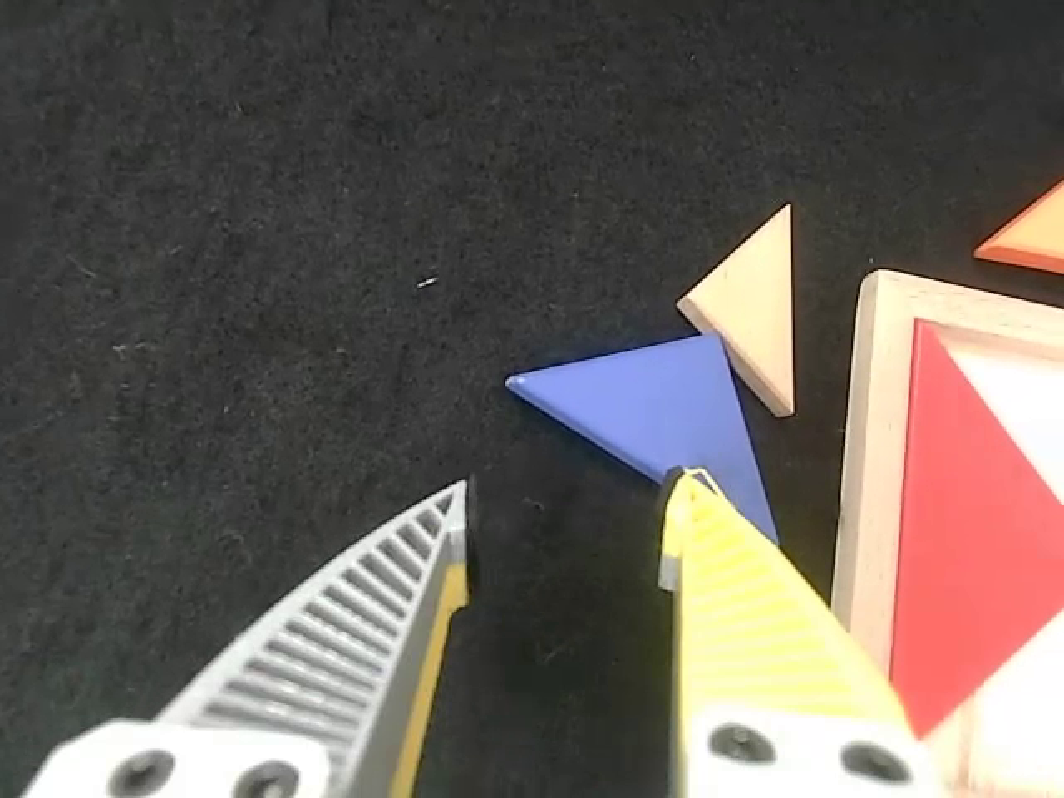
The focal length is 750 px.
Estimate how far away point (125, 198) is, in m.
0.160
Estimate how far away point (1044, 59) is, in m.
0.202
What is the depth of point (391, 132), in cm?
17.2
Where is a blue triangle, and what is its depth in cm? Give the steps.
Position in the image: (659, 406)
Edge pixels: (636, 467), (716, 335)
Span in pixels = sqrt((716 - 636)^2 + (467 - 335)^2) = 154 px
Physical span ≈ 3.4 cm
Distance = focal length * physical span / span in pixels = 750 * 3.4 / 154 = 16.6 cm
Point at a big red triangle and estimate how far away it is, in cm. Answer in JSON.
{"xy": [981, 547], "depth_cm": 16.5}
